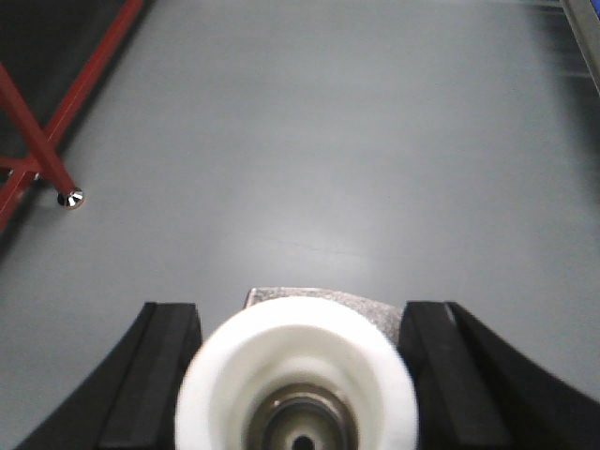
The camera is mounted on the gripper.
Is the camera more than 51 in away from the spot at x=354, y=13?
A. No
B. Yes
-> B.
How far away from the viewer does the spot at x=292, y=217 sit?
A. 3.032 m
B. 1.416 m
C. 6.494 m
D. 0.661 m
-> B.
